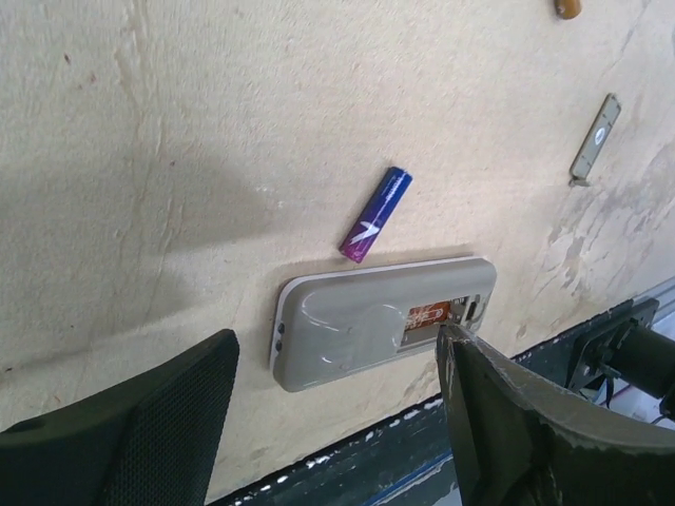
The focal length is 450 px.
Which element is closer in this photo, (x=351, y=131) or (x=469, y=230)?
(x=351, y=131)

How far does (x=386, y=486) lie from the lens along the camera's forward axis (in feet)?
0.969

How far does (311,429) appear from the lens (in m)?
0.231

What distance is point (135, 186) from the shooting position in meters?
0.136

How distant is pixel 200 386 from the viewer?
10.7cm

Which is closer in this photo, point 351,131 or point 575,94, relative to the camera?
point 351,131

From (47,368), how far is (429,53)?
0.572 ft

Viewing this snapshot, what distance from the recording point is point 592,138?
283 millimetres

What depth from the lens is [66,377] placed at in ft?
0.479

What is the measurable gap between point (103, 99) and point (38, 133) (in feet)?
0.058

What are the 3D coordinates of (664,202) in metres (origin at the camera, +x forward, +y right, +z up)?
(0.431, 0.329, 0.050)

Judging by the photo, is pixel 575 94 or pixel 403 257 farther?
pixel 575 94

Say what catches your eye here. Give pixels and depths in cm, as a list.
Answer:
- remote (334, 369): 18.8 cm

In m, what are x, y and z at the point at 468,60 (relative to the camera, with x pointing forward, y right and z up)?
(0.194, 0.057, 0.084)

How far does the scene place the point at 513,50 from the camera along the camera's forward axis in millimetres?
208

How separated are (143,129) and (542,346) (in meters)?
0.357

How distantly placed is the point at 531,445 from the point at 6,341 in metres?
0.138

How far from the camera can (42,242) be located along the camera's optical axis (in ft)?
0.418
